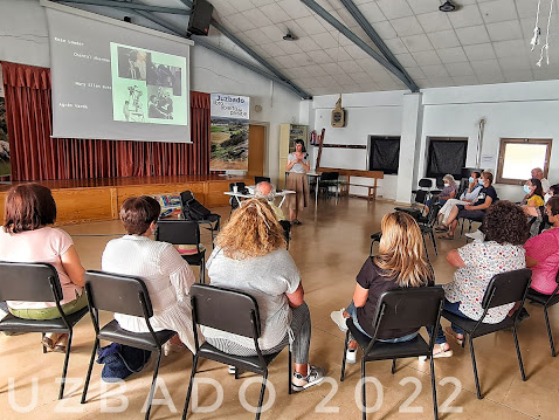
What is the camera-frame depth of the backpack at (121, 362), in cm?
225.4
